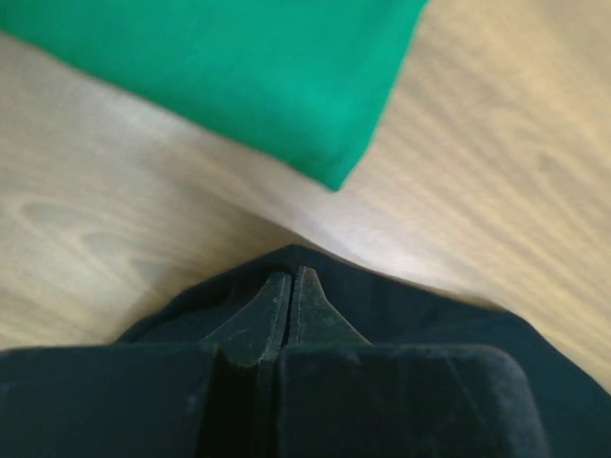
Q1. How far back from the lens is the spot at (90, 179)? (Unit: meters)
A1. Approx. 0.173 m.

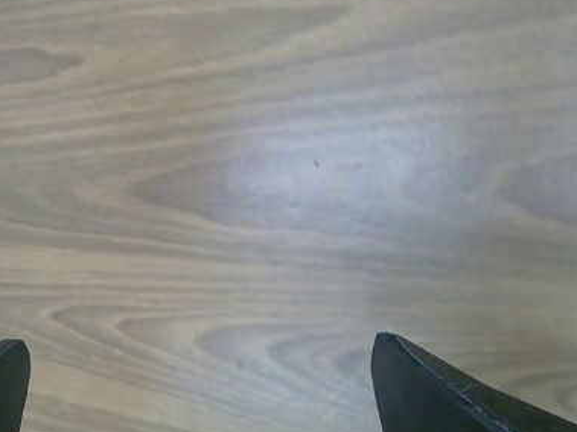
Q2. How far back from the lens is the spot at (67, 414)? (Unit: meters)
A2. Approx. 0.294 m.

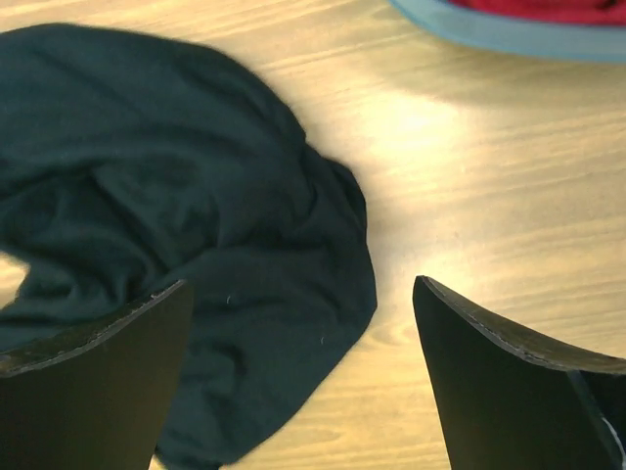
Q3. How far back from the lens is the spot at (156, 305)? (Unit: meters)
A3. Approx. 0.117 m.

